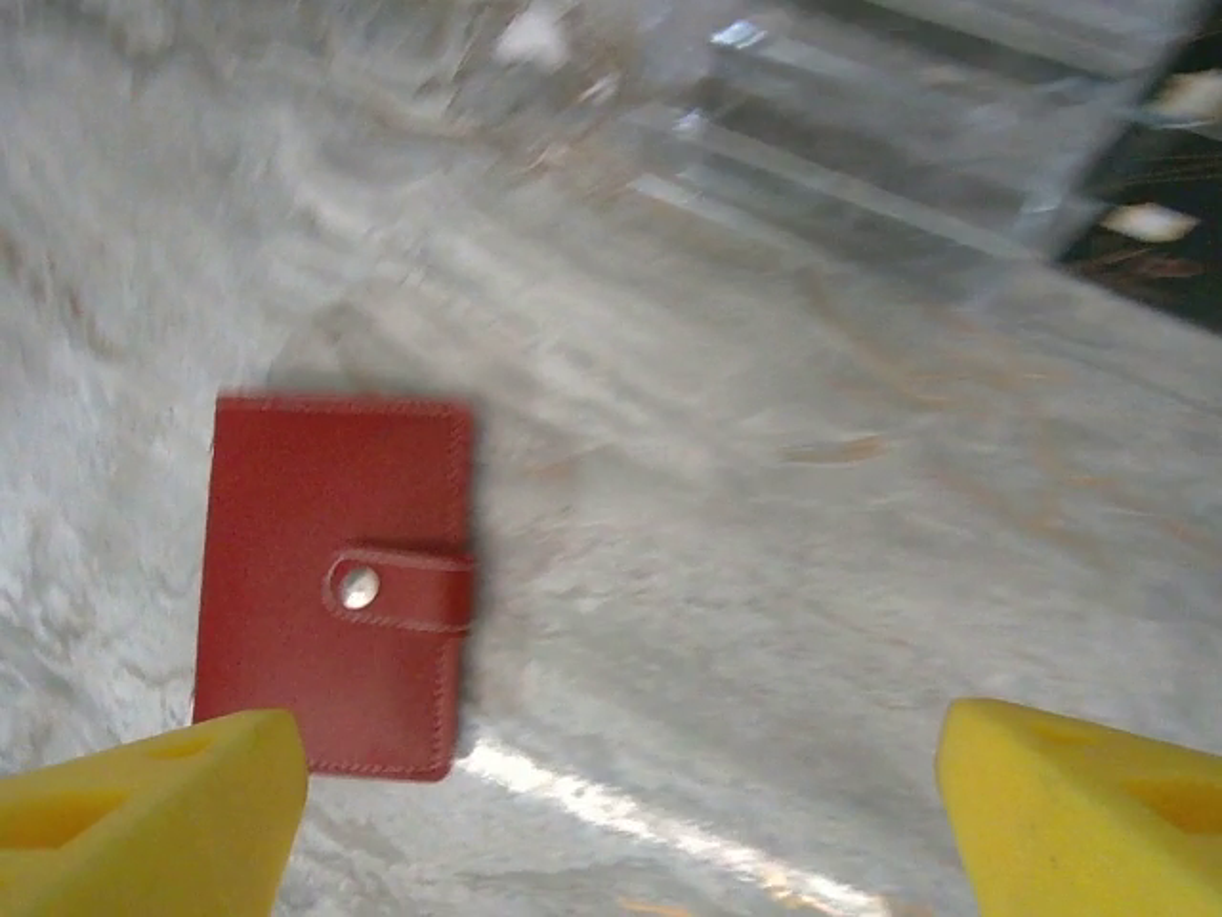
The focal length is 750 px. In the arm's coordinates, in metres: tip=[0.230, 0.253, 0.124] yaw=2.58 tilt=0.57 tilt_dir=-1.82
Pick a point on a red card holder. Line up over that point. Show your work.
Red card holder: at (337, 597)
Spot straight below the gripper: (700, 630)
Gap right in the image ≈ -0.095 m
Gap up in the image ≈ 0.011 m
Image right, in the arm's axes = (cos(yaw), sin(yaw)) = (cos(2.58), sin(2.58)) = (-0.846, 0.533)
Image up, in the arm's axes = (-sin(yaw), cos(yaw)) = (-0.533, -0.846)
Move = gap right · image right + gap up · image up = -0.095 · (-0.846, 0.533) + 0.011 · (-0.533, -0.846) = (0.075, -0.060) m
Target = tip + move = (0.230, 0.253) + (0.075, -0.060) = (0.305, 0.193) m
Distance to move = √(0.075² + (-0.060)²) = 0.096 m
Lined up to begin with (within 0.02 m)? 0.096 ≥ 0.02, so no
